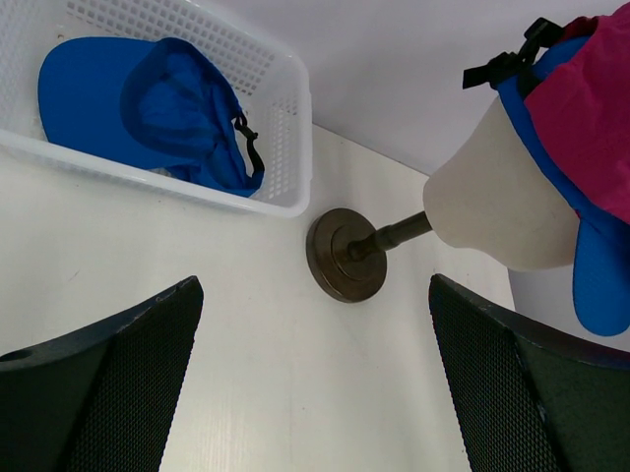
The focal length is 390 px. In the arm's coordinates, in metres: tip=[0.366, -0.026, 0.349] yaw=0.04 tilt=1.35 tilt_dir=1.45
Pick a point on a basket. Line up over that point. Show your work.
Basket: pixel (286, 129)
Where the gripper would land: (135, 363)
Error right in the image ≈ 0.132 m
Error up in the image ≈ 0.323 m
Image right, in the arm's axes = (cos(yaw), sin(yaw)) = (cos(0.04), sin(0.04)) = (0.999, 0.040)
Image up, in the arm's axes = (-sin(yaw), cos(yaw)) = (-0.040, 0.999)
Move = error right · image right + error up · image up = 0.132 · (0.999, 0.040) + 0.323 · (-0.040, 0.999) = (0.119, 0.328) m
Target = tip + move = (0.366, -0.026) + (0.119, 0.328) = (0.485, 0.302) m
Length of the move = √(0.119² + 0.328²) = 0.349 m
Already lined up (within 0.02 m)? 0.349 ≥ 0.02, so no
